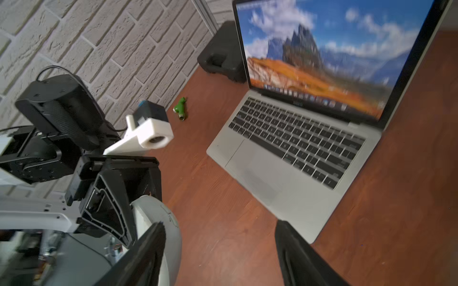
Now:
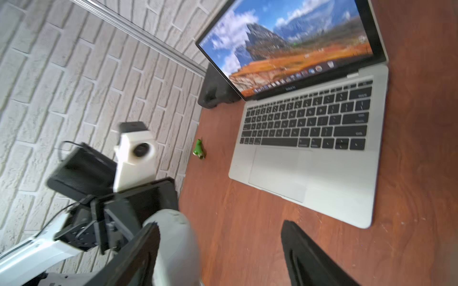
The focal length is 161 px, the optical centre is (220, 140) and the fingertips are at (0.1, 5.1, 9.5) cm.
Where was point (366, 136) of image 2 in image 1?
[339, 180]
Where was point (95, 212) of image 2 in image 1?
[81, 168]
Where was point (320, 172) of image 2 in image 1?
[292, 189]
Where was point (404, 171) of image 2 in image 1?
[351, 216]
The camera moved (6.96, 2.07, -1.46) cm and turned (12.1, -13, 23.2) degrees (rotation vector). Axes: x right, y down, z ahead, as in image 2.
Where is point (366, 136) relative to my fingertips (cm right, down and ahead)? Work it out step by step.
In image 1: (339, 180)
Lens distortion: small
Corrected for the turn = (339, 180) rotated by (-12.1, 13, -23.2) degrees = (434, 156)
Disparity in x = 434 - 366 = 68 px
Pixels from centre = 434 - 220 = 214 px
Depth = (focal length * move right - pixels from centre * move ahead) / disparity = (161 * 6.96 - 214 * (-1.46)) / 68 = (1120.56 - (-312.44)) / 68 = 1433 / 68 = 21.1 cm
Right of the camera ~ 19.3 cm
Down from the camera ~ -0.4 cm
Offset = (right, down, depth) - fingertips = (19.3, -0.4, 21.1) - (0.1, 5.1, 9.5) = (19.2, -5.5, 11.6) cm
Between the fingers? no
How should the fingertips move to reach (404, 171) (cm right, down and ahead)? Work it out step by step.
In image 1: (351, 216)
Lens distortion: small
Corrected for the turn = (351, 216) rotated by (-12.1, 13, -23.2) degrees = (489, 197)
Disparity in x = 489 - 404 = 85 px
Pixels from centre = 489 - 220 = 269 px
Depth = (focal length * move right - pixels from centre * move ahead) / disparity = (161 * 6.96 - 269 * (-1.46)) / 85 = (1120.56 - (-392.74)) / 85 = 1513.3 / 85 = 17.8 cm
Right of the camera ~ 20.4 cm
Down from the camera ~ 3.2 cm
Offset = (right, down, depth) - fingertips = (20.4, 3.2, 17.8) - (0.1, 5.1, 9.5) = (20.3, -1.9, 8.3) cm
Between the fingers? no
